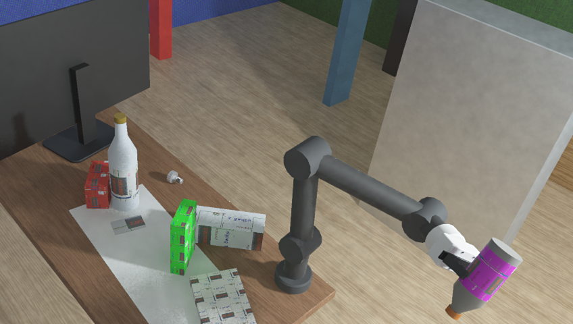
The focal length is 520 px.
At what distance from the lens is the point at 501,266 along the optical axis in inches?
37.02

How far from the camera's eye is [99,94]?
1686 mm

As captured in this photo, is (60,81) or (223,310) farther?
(60,81)

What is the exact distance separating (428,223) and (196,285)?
22.97 inches

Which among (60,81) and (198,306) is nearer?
(198,306)

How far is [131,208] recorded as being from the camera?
148.0 cm

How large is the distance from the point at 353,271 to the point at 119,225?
1.41 m

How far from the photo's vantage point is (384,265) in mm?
2590

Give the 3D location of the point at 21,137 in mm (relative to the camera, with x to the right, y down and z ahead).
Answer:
(-765, -71, 1486)

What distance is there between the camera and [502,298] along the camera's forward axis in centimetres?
252.0

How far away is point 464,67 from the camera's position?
2.18 meters

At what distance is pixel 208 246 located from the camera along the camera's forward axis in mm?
1417

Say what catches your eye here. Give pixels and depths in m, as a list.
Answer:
- monitor (70, 75): 1.546 m
- bottle (123, 168): 1.386 m
- box (182, 236): 1.238 m

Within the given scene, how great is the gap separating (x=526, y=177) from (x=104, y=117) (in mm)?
1702

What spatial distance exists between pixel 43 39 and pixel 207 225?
0.68 meters

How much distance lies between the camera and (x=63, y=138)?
1696 millimetres

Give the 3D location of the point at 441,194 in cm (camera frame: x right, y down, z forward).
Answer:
(75.2, 15.9, 249.8)

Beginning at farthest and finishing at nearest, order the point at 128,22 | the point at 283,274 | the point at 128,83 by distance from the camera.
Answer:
the point at 128,83
the point at 128,22
the point at 283,274
